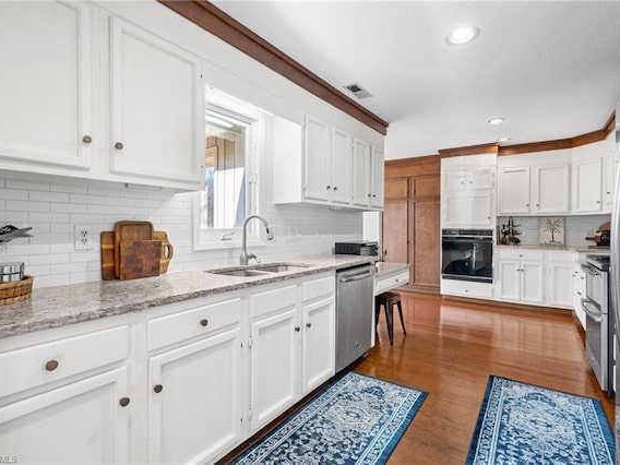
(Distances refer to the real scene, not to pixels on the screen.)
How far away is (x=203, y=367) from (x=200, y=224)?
3.50 ft

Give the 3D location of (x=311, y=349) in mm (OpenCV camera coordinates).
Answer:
(14, 839, 2387)

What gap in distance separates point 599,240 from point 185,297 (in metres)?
5.13

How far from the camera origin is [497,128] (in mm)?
4337

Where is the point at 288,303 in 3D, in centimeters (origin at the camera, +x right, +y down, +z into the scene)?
(-13, 46, 214)

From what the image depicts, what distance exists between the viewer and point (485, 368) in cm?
290

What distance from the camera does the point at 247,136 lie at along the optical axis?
2.92m

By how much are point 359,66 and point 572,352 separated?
345 cm

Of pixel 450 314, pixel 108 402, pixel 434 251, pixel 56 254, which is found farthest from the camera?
pixel 434 251

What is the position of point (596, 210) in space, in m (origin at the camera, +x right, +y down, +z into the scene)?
(3.91, -0.30, 4.45)

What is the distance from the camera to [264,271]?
8.53 feet

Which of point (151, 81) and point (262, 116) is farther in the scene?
point (262, 116)

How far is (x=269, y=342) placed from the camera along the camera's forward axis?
2.00m

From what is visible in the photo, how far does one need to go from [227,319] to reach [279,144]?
1.78 m

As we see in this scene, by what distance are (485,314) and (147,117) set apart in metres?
4.77

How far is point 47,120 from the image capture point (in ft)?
4.50

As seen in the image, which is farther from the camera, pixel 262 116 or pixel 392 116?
pixel 392 116

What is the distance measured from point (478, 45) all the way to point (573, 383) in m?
2.71

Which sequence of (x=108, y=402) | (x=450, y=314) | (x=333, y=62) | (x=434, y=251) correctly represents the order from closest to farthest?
(x=108, y=402) < (x=333, y=62) < (x=450, y=314) < (x=434, y=251)

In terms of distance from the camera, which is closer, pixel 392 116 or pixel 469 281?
pixel 392 116

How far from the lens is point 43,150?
1365 millimetres

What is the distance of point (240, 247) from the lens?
2.68 meters

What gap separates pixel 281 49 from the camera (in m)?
2.46
